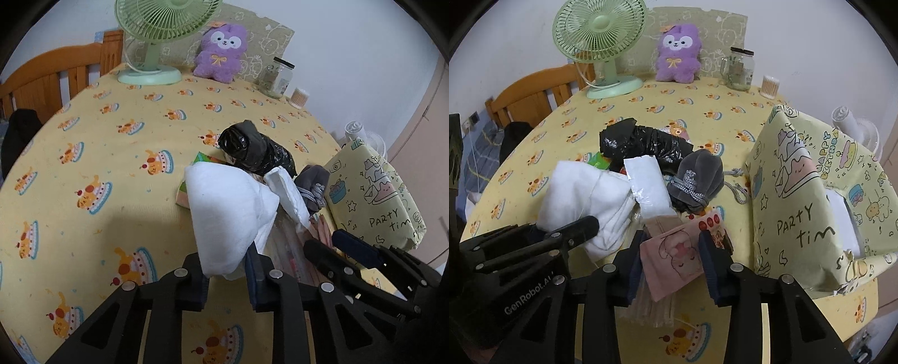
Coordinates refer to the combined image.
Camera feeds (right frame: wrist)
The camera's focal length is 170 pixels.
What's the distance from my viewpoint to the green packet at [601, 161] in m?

The camera is separated from the green packet at [601, 161] by 0.179m.

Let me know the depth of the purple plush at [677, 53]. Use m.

Along the camera's viewing axis, the purple plush at [677, 53] is 0.384m out.

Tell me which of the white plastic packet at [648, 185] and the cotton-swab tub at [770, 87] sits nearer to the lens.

Between the cotton-swab tub at [770, 87] and the white plastic packet at [648, 185], the nearer to the camera turns out to be the white plastic packet.

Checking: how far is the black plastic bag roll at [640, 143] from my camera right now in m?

The black plastic bag roll at [640, 143] lies at roughly 0.163m from the camera.

